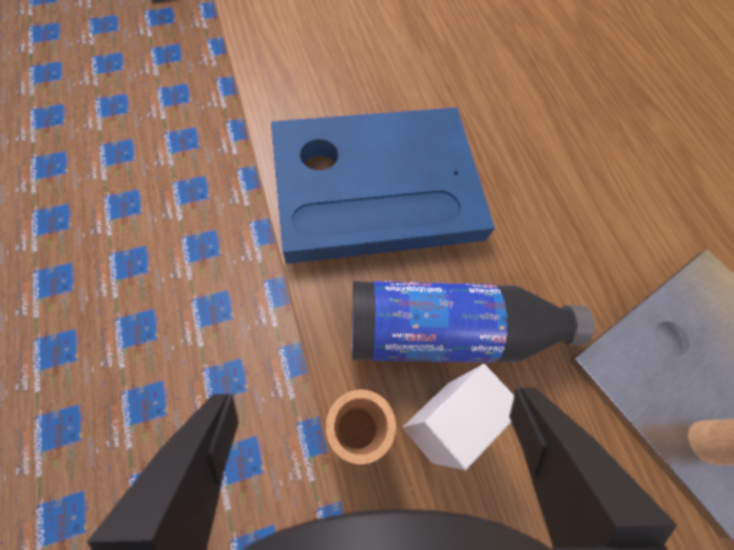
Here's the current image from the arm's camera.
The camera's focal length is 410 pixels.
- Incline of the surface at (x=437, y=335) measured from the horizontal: 36 deg
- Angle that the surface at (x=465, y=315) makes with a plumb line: 83 deg
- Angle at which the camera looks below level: 67 deg
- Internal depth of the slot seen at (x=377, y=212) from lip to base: 4 millimeters
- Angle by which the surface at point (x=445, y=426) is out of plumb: 90 deg
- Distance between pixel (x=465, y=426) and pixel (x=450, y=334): 69 millimeters
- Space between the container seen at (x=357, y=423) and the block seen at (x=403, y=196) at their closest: 121 millimeters
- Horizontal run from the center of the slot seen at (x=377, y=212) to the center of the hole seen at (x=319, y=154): 79 millimeters
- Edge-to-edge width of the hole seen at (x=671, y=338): 29 millimeters
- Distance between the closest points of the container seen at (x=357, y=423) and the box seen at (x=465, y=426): 13 millimeters
